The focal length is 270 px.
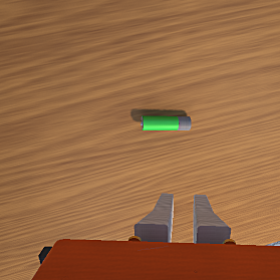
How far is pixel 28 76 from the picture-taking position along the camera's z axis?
0.797ft

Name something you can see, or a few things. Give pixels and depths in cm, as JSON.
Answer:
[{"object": "battery", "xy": [166, 122], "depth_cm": 27.5}]

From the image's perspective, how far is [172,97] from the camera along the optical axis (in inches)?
10.71

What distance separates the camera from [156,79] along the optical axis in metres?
0.257

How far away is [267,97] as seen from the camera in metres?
0.286

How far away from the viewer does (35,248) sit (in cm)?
41.6

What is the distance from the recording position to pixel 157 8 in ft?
0.715
